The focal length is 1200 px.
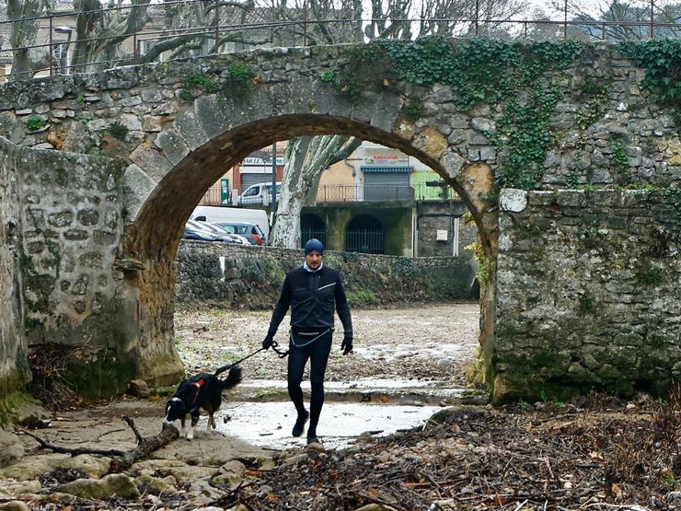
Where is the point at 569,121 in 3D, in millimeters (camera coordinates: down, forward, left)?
(-1466, 12954, -2484)

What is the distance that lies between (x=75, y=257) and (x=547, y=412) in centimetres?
498

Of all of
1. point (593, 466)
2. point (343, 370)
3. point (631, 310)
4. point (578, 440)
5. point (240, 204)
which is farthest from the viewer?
point (240, 204)

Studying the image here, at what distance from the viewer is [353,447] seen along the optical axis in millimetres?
9276

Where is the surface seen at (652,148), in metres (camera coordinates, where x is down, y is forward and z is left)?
(-1.18, 12.85, -3.39)

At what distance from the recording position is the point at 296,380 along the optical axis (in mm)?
10299

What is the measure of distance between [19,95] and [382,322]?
43.8ft

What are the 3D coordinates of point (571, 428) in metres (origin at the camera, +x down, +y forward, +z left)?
(1.51, 10.29, -2.01)

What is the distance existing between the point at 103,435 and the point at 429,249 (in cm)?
3530

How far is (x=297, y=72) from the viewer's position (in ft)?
43.3

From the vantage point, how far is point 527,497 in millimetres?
6643

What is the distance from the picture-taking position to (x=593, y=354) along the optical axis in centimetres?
1259

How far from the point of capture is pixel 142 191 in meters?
13.3

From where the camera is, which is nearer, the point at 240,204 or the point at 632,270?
the point at 632,270

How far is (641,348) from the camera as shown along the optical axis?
493 inches

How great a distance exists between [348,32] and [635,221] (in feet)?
49.2

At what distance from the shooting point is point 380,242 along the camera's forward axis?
45.4 meters

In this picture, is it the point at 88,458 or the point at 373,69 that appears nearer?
the point at 88,458

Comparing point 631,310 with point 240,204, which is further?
point 240,204

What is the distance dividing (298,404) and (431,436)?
3.90 ft

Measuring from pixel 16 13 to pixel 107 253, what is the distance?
32.9 ft

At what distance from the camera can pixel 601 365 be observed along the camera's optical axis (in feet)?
41.3

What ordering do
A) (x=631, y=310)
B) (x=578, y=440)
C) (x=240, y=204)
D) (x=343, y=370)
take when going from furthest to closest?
(x=240, y=204) > (x=343, y=370) > (x=631, y=310) > (x=578, y=440)
